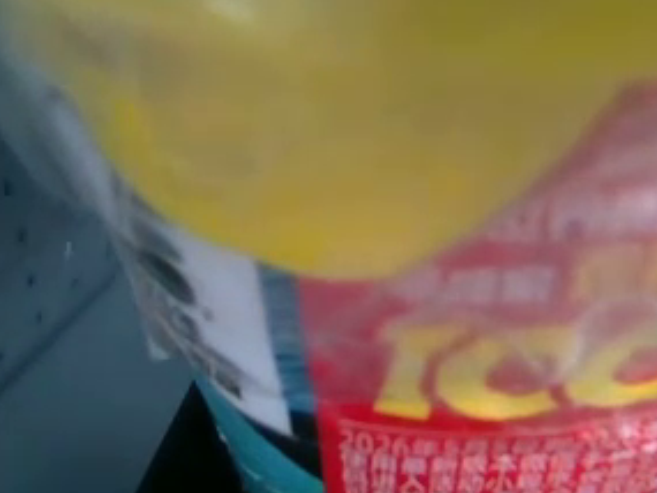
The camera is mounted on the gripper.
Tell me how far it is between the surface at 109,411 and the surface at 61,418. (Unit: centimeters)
about 2.1 centimetres
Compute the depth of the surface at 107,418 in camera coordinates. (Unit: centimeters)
about 35.0 centimetres
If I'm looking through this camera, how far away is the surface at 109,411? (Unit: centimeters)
about 35.3 centimetres
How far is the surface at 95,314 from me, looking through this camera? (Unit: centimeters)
about 38.0 centimetres
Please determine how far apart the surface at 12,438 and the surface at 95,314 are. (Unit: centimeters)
about 7.1 centimetres
